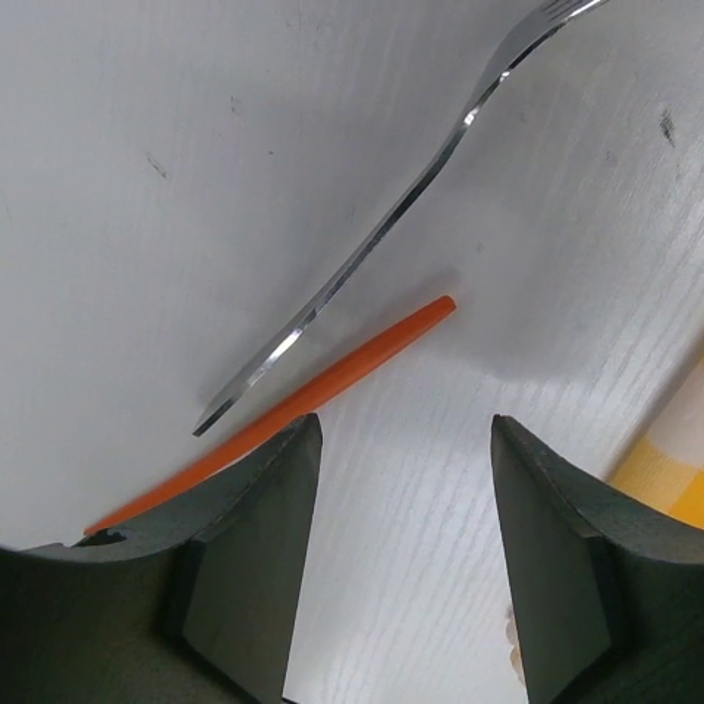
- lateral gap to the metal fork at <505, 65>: Right: 2.2 centimeters
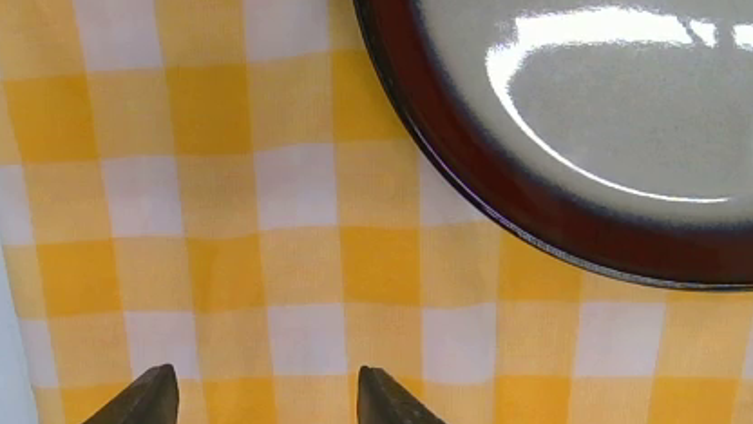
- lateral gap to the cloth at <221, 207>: Left: 1.4 centimeters
